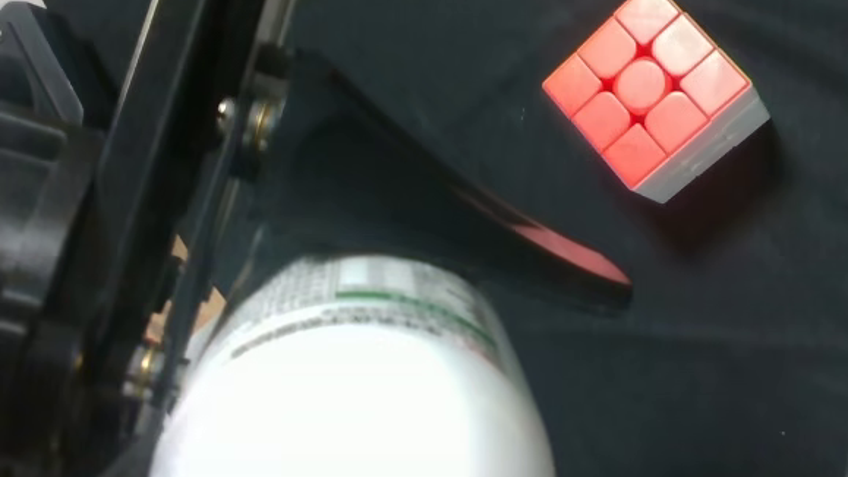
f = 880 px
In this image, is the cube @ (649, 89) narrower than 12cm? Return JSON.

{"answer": true}

